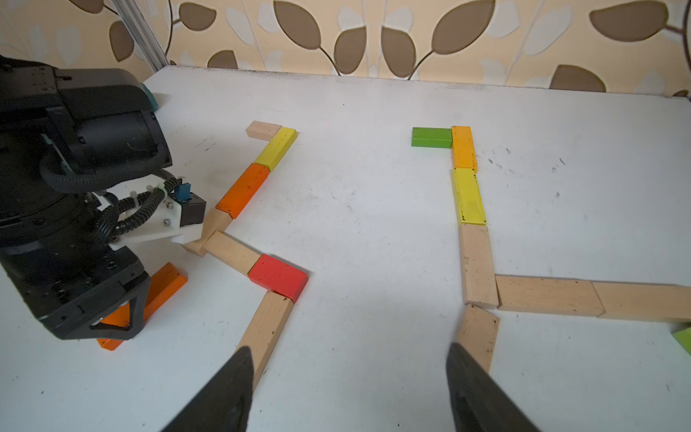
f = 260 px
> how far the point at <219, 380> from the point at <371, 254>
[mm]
248 mm
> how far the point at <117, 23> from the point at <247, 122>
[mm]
446 mm
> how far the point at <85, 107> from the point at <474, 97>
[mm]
571 mm
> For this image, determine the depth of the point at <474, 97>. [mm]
514 mm
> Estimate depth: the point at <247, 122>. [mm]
515 mm
